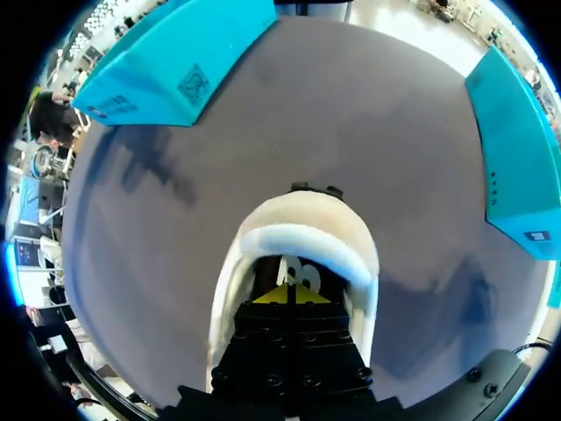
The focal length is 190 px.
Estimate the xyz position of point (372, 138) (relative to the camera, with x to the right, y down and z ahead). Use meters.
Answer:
(0.085, -0.082, 0.171)

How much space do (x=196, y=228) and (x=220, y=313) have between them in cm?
11.9

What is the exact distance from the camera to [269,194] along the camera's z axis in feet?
0.565

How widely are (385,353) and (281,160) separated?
0.783ft

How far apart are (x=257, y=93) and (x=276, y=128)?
0.210ft

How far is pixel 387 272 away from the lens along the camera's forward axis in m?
0.155

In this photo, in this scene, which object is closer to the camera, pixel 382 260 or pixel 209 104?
pixel 382 260

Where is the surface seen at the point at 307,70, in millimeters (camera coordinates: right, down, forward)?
(19, -190, 187)

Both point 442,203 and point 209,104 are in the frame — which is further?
point 209,104

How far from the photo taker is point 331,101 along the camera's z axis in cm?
17.9

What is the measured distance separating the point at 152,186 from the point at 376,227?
0.266 m

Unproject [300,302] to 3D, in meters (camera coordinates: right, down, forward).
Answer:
(0.004, 0.045, 0.088)

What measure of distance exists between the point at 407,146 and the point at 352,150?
68 mm

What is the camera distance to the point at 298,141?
0.176 m

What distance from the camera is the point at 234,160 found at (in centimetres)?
18.0

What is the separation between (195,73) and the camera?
142mm

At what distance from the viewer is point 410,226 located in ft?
0.518

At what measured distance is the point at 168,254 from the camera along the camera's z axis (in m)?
0.175

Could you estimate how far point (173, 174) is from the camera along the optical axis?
0.185 m

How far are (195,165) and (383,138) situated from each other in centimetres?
21.0

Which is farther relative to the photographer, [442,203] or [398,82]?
[398,82]
